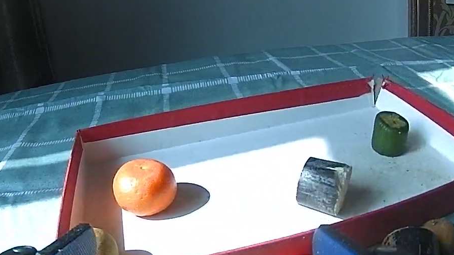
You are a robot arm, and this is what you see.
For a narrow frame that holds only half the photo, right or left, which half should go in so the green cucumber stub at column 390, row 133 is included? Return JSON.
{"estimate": "right"}
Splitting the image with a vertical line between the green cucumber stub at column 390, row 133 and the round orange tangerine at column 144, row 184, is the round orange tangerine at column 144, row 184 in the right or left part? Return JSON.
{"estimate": "left"}
